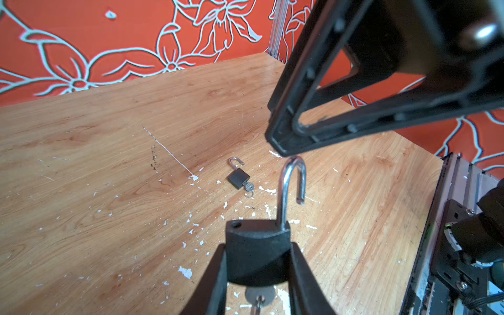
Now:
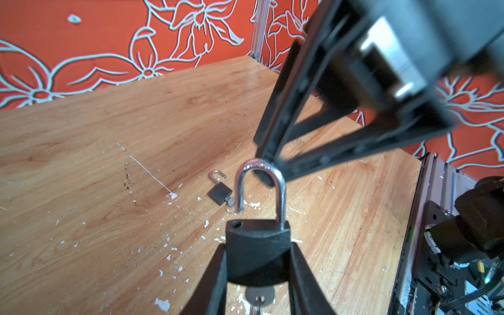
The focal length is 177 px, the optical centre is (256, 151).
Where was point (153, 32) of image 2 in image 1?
[178, 28]
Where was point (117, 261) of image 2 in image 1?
[146, 230]
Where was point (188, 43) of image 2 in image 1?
[209, 39]
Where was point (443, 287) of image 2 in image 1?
[463, 284]
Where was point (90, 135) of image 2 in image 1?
[122, 121]
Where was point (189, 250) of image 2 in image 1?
[209, 226]
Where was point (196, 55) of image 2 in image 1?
[216, 51]
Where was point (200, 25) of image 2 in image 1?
[221, 22]
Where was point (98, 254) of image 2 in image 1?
[129, 224]
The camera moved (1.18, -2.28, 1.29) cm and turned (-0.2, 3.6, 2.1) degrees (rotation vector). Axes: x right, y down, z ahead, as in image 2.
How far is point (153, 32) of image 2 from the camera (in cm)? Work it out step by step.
In image 1: (178, 28)
Lens distortion: small, but non-square pixels can throw off triangulation
Estimated depth ≈ 49.2 cm
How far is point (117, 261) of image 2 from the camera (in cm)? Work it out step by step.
In image 1: (146, 230)
Lens distortion: small, but non-square pixels can throw off triangulation
Estimated depth ≈ 23.6 cm
